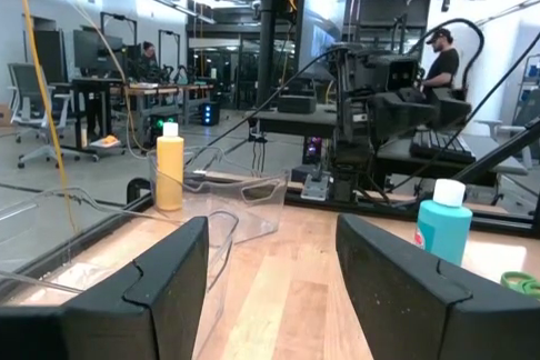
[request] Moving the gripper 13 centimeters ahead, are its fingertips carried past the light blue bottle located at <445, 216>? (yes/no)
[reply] No.
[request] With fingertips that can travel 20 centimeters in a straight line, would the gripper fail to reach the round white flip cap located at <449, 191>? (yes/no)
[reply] Yes.
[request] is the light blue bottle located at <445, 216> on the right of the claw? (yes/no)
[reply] Yes.
